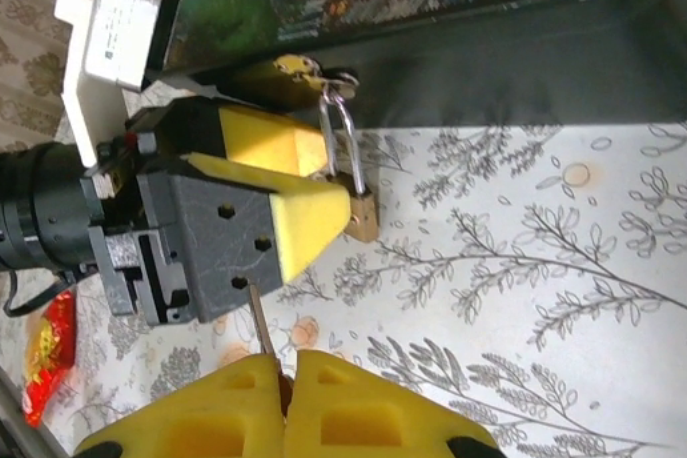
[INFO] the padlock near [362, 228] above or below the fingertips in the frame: above
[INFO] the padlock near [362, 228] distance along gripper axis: 0.140m
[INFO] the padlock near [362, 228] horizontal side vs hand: right
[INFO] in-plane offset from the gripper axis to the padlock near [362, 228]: 0.040m to the right, 0.050m down
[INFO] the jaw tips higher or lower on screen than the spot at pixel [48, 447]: higher
